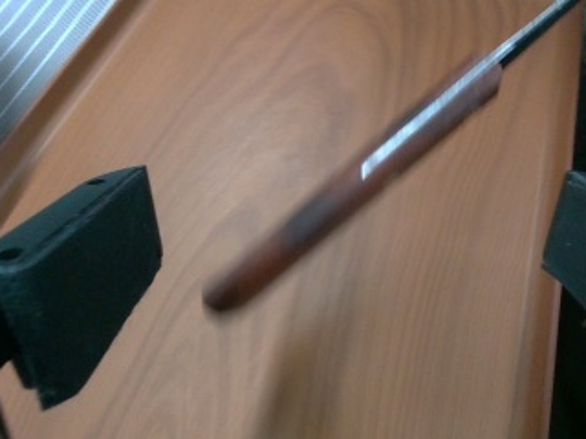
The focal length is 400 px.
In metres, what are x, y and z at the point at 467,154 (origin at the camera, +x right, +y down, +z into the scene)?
(0.090, -0.033, 0.196)

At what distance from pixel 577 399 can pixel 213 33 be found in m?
0.258

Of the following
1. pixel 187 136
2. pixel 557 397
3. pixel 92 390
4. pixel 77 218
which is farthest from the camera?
pixel 187 136

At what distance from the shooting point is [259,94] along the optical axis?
220 millimetres

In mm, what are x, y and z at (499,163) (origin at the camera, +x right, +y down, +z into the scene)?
(104, -28, 193)

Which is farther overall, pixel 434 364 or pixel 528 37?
pixel 528 37

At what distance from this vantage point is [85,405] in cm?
16.4

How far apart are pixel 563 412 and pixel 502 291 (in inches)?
1.97

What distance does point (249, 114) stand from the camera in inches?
8.47

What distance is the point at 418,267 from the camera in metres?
0.174

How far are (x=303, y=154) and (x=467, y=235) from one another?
3.52 inches

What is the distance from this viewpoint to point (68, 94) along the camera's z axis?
22.6 cm

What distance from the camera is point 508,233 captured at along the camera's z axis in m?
0.178

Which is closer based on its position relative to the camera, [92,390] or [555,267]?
[555,267]

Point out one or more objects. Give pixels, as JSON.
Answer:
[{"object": "brown handle", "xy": [368, 172]}]

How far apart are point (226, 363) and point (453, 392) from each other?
0.092 meters

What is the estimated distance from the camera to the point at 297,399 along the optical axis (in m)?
0.157

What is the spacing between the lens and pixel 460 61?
0.221m
